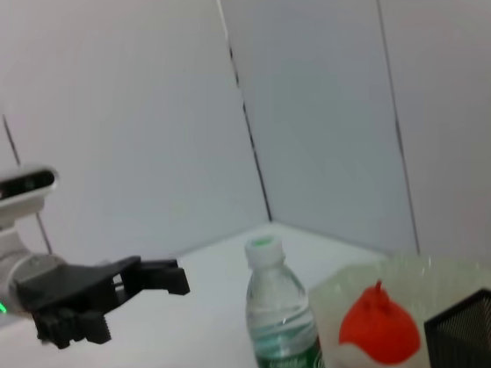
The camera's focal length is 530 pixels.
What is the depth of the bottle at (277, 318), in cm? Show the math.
True size ~ 5.8 cm
Edge pixels: (246, 326), (312, 311)
Apparent size = sqrt((312 - 246)**2 + (326 - 311)**2) = 68 px
Depth = focal length * true size / apparent size = 530 * 5.8 / 68 = 45.2 cm
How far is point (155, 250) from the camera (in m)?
0.98
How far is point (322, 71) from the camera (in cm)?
79.9
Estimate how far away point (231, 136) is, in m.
1.02
